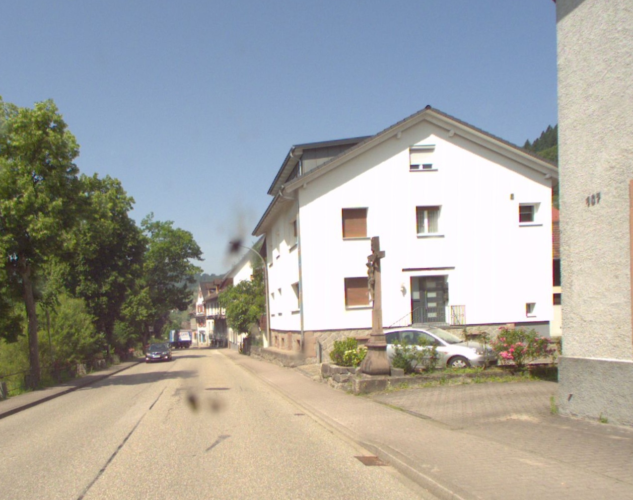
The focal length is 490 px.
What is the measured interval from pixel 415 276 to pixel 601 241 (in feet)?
47.2

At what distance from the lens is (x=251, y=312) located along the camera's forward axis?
35505 mm

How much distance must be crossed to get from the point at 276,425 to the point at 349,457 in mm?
2515

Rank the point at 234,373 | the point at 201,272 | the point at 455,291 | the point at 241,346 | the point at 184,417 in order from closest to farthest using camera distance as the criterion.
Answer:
1. the point at 184,417
2. the point at 234,373
3. the point at 455,291
4. the point at 241,346
5. the point at 201,272

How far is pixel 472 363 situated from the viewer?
13672mm

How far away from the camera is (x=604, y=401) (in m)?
7.64

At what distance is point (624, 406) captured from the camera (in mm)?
7327

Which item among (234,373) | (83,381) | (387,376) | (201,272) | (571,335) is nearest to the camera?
(571,335)

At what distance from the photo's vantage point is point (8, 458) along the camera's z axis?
5.72 metres

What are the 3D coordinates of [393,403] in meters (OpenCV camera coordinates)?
(1.55, 3.21, 10.64)

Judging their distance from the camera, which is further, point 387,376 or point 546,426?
point 387,376

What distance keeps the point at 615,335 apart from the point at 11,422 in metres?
10.7

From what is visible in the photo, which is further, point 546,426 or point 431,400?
point 431,400

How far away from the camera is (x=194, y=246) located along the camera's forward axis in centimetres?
6006

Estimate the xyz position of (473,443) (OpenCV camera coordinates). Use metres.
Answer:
(1.90, 2.41, 6.41)

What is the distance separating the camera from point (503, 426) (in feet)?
25.4

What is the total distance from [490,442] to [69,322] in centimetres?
2303

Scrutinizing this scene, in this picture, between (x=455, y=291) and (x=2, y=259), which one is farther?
(x=455, y=291)

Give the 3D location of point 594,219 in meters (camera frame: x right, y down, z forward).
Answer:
(3.74, -0.33, 8.13)

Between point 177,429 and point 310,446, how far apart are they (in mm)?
2579

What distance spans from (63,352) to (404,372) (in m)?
19.7

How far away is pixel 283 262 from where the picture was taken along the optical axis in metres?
25.4

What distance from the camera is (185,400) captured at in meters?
11.9
